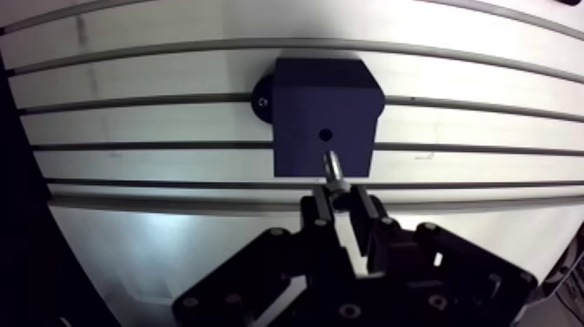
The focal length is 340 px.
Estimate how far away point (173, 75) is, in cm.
28.3
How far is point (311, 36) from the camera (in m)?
0.261
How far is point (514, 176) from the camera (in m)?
0.335
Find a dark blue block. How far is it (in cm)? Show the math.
Position in the image: (327, 95)
Edges: (273, 117), (377, 117)
Size in pixels = 377 - 273 = 104 px
True size: about 7.3 cm
Depth = focal length * true size / size in pixels = 340 * 7.3 / 104 = 23.9 cm
